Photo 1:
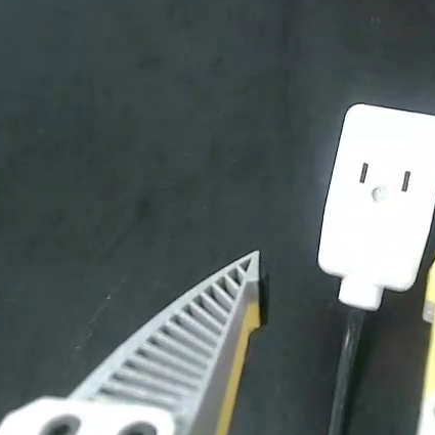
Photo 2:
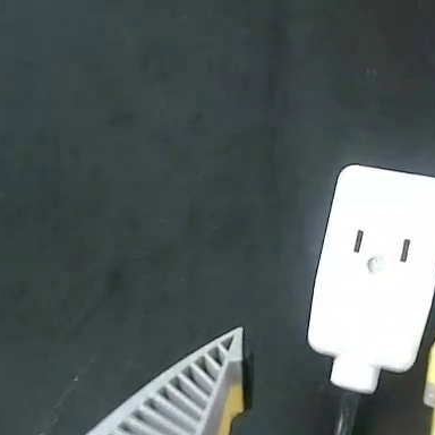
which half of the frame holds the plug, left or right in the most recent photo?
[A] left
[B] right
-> [B]
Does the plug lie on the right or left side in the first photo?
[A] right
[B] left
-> [A]
